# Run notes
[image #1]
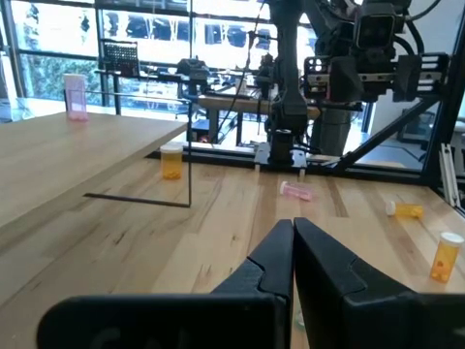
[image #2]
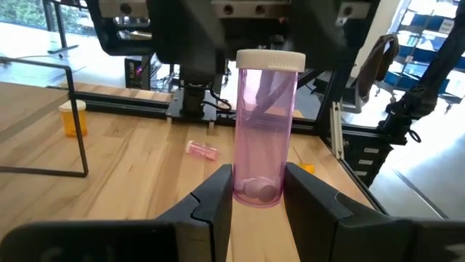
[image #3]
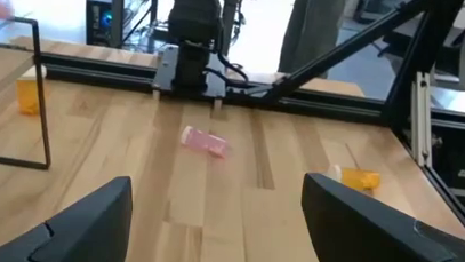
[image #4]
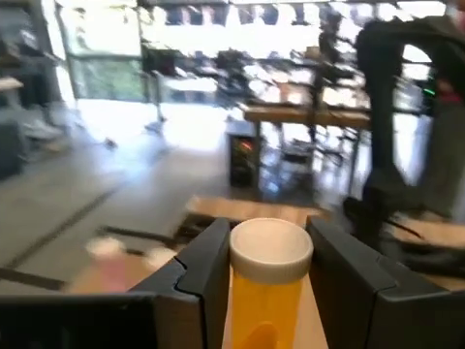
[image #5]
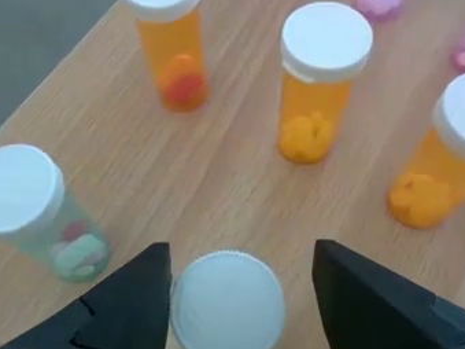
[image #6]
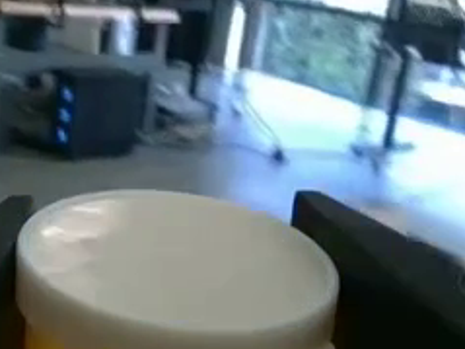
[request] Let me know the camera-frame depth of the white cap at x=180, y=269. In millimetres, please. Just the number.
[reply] 82
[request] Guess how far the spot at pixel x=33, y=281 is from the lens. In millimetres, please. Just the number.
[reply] 76
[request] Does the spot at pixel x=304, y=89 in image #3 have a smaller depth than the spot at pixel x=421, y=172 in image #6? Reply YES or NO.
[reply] YES
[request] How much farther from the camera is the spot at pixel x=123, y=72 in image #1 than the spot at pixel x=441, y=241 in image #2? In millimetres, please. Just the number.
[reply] 3935
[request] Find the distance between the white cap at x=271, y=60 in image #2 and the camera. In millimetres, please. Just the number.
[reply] 82
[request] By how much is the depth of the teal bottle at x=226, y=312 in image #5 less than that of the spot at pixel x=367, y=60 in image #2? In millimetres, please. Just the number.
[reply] 1928
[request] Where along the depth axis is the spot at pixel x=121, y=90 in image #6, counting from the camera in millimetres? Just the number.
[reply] 3361
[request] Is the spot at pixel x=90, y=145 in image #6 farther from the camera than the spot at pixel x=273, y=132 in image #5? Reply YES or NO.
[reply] YES
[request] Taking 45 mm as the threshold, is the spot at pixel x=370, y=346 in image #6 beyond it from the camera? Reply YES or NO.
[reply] YES
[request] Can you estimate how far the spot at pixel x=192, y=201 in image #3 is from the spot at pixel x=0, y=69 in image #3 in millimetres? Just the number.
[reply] 244
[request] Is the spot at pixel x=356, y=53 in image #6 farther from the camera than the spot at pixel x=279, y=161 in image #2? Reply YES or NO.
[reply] YES
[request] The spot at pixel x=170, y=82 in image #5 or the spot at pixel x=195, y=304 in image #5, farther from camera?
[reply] spot at pixel x=170, y=82 in image #5
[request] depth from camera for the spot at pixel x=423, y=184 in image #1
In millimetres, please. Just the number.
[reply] 708
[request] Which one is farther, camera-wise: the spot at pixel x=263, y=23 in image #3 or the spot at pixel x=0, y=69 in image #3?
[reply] spot at pixel x=263, y=23 in image #3
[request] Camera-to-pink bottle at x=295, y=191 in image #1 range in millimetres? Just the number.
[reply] 629
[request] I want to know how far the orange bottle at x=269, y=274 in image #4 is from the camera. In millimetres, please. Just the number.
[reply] 86
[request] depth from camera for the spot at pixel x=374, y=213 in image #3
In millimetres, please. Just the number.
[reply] 82
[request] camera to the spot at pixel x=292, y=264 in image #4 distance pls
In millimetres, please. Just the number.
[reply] 86
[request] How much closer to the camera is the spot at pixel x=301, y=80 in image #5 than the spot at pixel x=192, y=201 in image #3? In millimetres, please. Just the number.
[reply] 292
